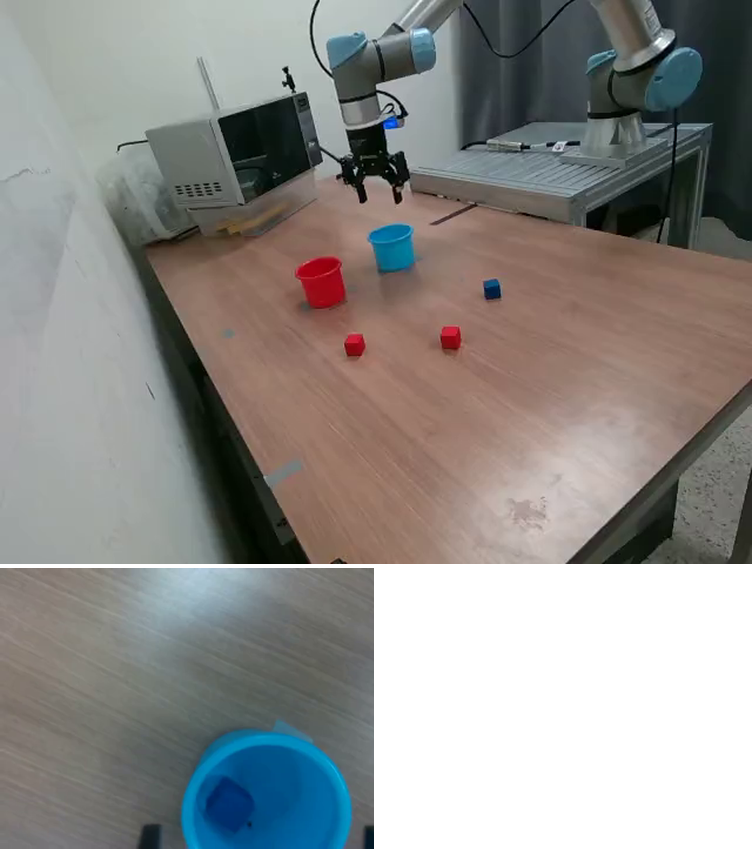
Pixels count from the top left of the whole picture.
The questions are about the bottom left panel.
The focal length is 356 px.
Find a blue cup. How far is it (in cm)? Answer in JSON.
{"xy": [304, 801], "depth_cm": 26.1}
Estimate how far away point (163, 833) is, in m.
0.292
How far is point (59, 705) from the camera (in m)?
0.281
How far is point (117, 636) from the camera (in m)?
0.274
